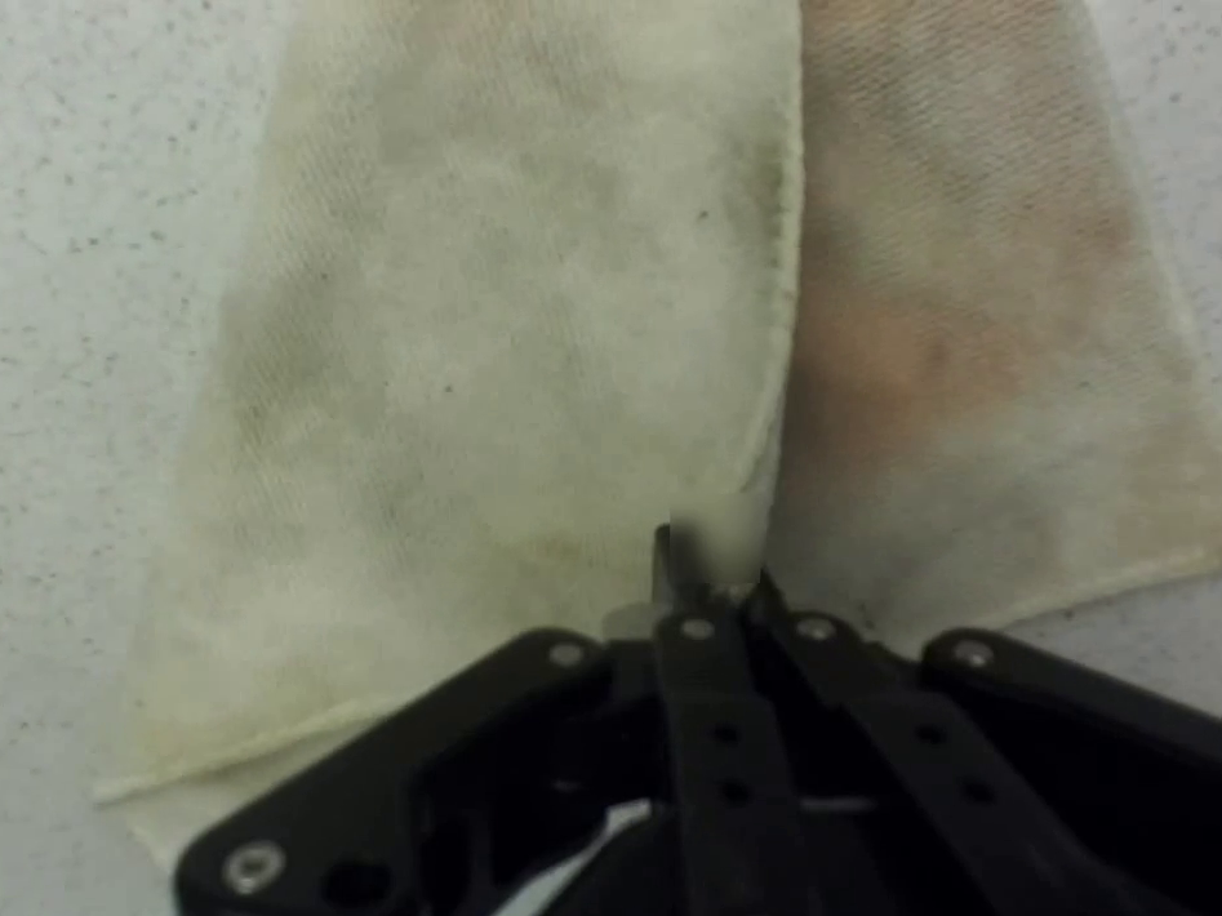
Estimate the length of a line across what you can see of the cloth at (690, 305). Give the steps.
Physical span: about 21.6 cm
Endpoints: (183, 446), (1132, 183)
Apparent span = sqrt((1132 - 183)^2 + (446 - 183)^2) = 985 px
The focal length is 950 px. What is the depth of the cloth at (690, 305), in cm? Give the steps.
Distance = focal length * physical span / apparent span = 950 * 21.6 / 985 = 20.8 cm
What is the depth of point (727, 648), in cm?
12.3
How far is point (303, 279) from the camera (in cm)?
21.2
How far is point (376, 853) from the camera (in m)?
0.089
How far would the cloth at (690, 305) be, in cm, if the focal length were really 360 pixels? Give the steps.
Distance = focal length * physical span / apparent span = 360 * 21.6 / 985 = 7.9 cm
